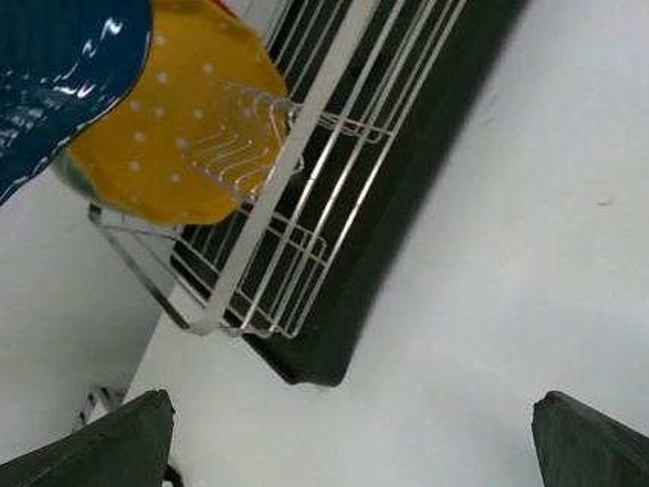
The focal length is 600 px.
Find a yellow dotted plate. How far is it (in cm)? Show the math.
Position in the image: (130, 153)
Edge pixels: (134, 213), (238, 21)
Apparent span = sqrt((238 - 134)**2 + (213 - 21)**2) = 218 px
Physical span ~ 19.2 cm
Distance = focal length * physical span / apparent span = 600 * 19.2 / 218 = 52.8 cm
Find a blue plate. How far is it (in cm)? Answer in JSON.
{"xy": [2, 46], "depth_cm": 34.4}
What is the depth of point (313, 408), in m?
0.50
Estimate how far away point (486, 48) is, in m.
0.44
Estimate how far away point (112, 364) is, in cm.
84.7
